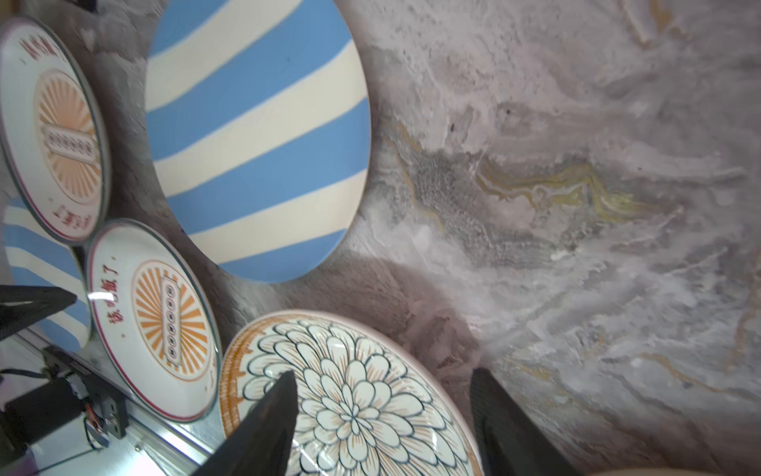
Image-frame vertical shift to point the jaws at the blue-and-white striped plate at (257, 106) - up
forward fingertip travel left to the blue-and-white striped plate at (257, 106) - 14.6 cm
